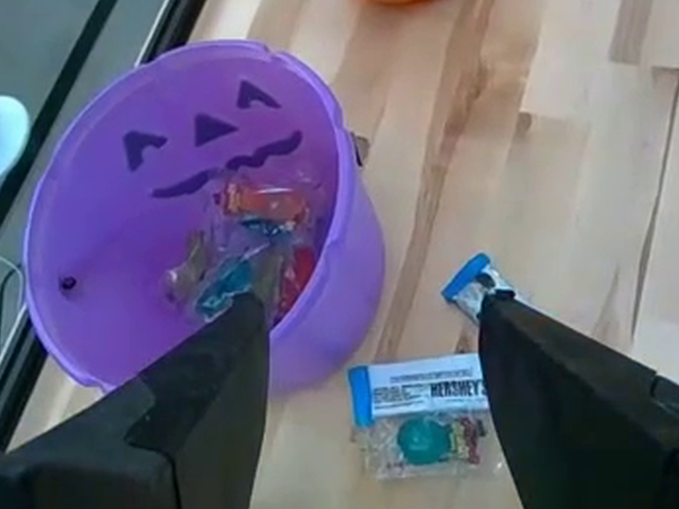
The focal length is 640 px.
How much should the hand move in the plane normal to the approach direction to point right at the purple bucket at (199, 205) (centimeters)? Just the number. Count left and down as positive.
[9.0, 8.6]
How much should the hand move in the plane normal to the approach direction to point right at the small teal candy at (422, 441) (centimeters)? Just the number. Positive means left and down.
[-4.5, 17.9]
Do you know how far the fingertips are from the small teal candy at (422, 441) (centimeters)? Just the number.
26.1
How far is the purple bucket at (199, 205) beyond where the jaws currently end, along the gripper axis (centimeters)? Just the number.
30.2
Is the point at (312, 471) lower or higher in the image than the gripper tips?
lower
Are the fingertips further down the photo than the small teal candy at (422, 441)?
no
